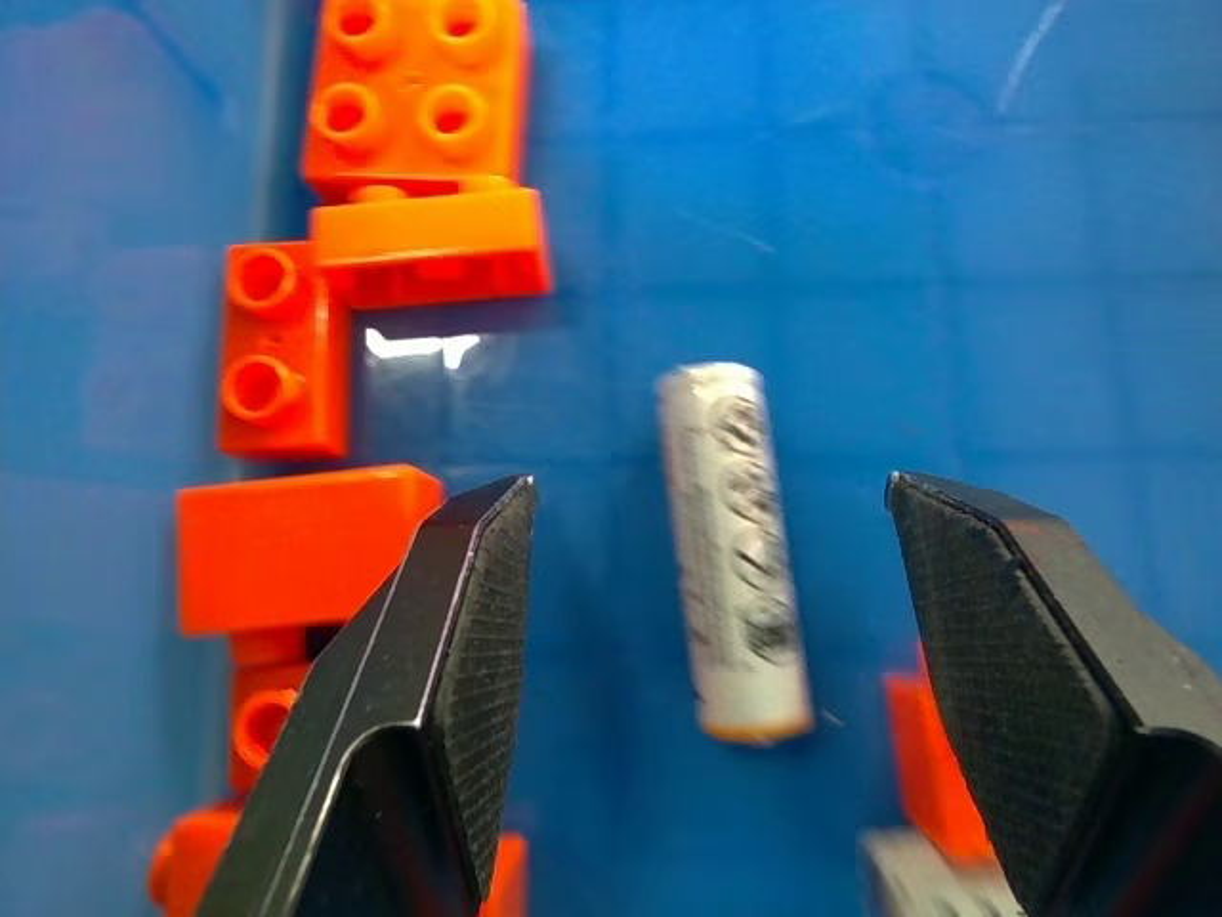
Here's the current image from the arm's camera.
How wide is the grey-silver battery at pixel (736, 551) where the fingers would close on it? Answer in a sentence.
The real-world width of the grey-silver battery at pixel (736, 551) is close to 0.016 m.

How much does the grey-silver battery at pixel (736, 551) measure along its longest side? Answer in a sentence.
The length of the grey-silver battery at pixel (736, 551) is about 0.054 m.

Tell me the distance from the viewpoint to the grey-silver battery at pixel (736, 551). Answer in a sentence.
Measured from the camera, the grey-silver battery at pixel (736, 551) is 0.106 m away.

